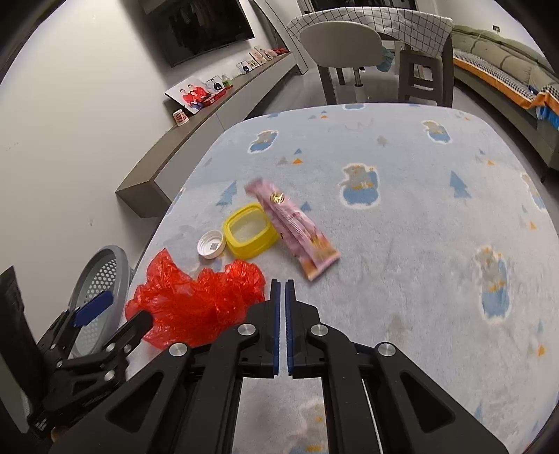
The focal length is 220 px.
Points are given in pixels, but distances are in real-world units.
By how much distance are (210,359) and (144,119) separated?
123.4 cm

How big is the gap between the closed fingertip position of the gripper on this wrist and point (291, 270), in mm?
99

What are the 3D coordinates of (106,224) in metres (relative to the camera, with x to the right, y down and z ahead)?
(-0.782, -0.062, 0.729)

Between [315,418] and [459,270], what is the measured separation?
19.9 centimetres

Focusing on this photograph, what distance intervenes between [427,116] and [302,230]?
15.70 inches

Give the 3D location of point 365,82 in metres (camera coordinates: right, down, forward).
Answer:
(0.917, -1.679, 1.733)

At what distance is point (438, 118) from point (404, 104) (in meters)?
0.095

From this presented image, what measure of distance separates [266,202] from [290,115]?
1.124 ft

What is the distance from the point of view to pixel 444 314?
0.148 metres

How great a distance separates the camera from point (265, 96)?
70.12 inches

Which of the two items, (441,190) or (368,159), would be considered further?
(368,159)

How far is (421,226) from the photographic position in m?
0.206

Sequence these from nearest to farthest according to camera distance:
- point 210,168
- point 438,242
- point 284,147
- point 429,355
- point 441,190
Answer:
1. point 429,355
2. point 438,242
3. point 441,190
4. point 284,147
5. point 210,168

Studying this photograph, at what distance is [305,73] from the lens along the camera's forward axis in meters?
2.355

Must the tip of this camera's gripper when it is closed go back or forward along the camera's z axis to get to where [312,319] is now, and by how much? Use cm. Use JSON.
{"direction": "back", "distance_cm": 4.2}

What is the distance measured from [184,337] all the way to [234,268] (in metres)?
0.085

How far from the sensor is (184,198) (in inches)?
14.83

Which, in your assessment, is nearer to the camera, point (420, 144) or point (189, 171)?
point (420, 144)

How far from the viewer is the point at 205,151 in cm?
91.2

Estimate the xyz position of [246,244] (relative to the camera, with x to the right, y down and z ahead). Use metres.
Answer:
(-0.039, 0.007, 0.243)

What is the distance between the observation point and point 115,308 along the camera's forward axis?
0.828ft

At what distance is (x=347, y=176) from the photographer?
28.3 centimetres

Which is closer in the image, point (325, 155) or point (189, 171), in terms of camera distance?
point (325, 155)

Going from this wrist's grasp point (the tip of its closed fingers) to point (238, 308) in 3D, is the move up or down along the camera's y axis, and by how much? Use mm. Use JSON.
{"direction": "down", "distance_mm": 28}

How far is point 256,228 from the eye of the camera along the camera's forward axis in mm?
275

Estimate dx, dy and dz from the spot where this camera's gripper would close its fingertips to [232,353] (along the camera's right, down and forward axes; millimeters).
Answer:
(-17, 3, -64)

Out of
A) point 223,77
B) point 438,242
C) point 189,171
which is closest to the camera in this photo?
point 438,242
